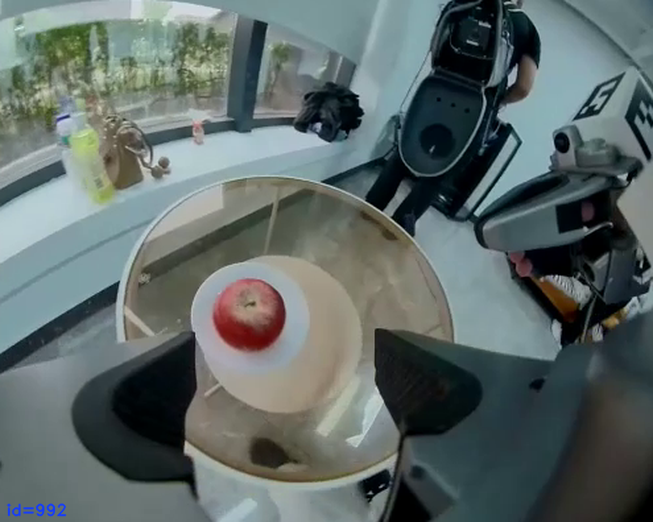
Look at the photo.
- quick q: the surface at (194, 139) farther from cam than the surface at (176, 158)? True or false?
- True.
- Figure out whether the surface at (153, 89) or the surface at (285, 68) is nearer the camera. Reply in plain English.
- Looking at the surface at (285, 68) and the surface at (153, 89), the camera sits closer to the surface at (153, 89).
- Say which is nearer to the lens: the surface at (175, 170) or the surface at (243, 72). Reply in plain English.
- Of the surface at (175, 170) and the surface at (243, 72), the lower depth value goes to the surface at (175, 170).
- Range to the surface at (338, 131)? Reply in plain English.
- Measured from the camera, the surface at (338, 131) is 1.038 m away.
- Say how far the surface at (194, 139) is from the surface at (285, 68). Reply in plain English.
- The distance of the surface at (194, 139) from the surface at (285, 68) is about 0.727 m.
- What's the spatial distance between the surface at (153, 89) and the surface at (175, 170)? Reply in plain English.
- Measured point to point, the surface at (153, 89) and the surface at (175, 170) are 0.420 m apart.
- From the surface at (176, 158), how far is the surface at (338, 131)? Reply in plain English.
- The real-world distance between the surface at (176, 158) and the surface at (338, 131) is approximately 0.896 m.
